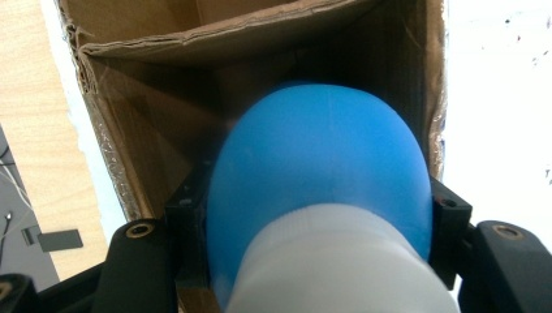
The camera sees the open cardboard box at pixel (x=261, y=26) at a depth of 0.08 m.
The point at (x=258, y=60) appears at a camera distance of 0.23 m.
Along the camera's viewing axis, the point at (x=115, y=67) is 0.09 m out.
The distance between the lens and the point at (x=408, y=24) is 0.08 m.
